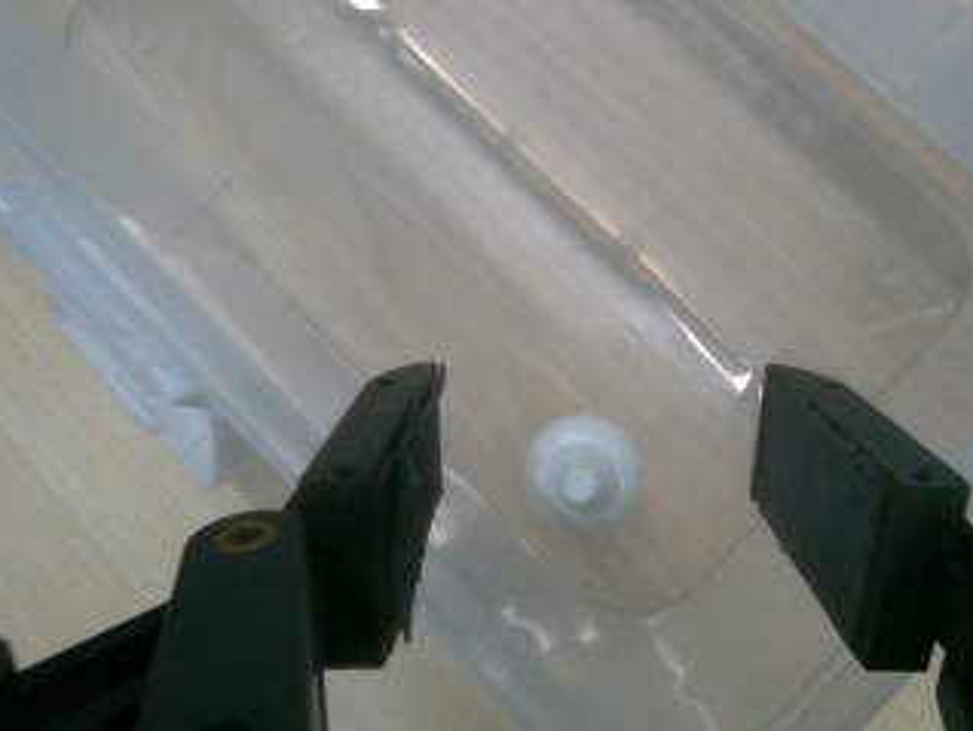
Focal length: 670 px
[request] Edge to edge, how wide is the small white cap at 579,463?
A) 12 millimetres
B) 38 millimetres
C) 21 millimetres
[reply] B) 38 millimetres
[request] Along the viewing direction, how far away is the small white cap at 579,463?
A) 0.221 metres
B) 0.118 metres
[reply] A) 0.221 metres
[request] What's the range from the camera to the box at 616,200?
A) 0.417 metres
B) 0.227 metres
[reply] B) 0.227 metres
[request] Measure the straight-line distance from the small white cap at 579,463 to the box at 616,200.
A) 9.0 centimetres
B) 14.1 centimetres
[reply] A) 9.0 centimetres
